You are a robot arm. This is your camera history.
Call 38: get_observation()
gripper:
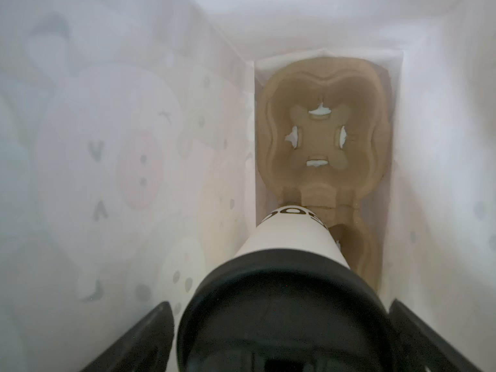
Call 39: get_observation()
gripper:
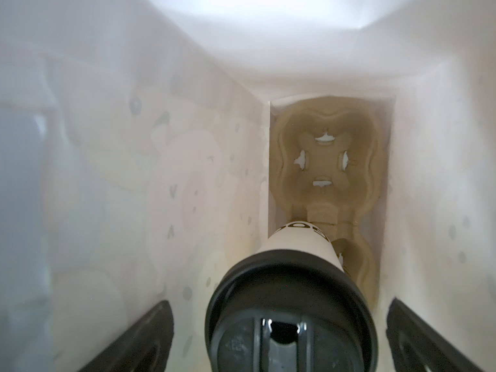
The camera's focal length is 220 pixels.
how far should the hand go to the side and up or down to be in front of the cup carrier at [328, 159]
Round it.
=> The alignment correction needed for the cup carrier at [328, 159] in the end effector's frame is 5 cm right and 2 cm up.
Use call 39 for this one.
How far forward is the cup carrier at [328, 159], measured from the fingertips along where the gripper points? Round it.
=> The axial distance from the jaws to the cup carrier at [328, 159] is 13 cm.
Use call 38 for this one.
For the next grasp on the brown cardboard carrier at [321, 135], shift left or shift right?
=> To center on the brown cardboard carrier at [321, 135], the arm must translate right.
